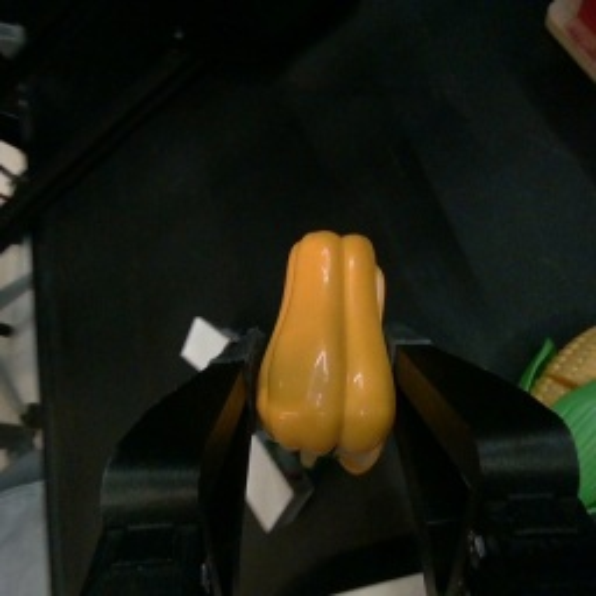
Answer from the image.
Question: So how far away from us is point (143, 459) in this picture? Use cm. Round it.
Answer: 7 cm

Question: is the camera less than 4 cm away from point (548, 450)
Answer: No

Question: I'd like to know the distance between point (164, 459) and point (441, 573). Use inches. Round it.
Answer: 3 in

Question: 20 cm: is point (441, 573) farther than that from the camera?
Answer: No

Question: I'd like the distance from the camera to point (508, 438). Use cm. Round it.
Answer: 7 cm

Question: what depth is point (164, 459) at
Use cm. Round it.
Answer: 7 cm

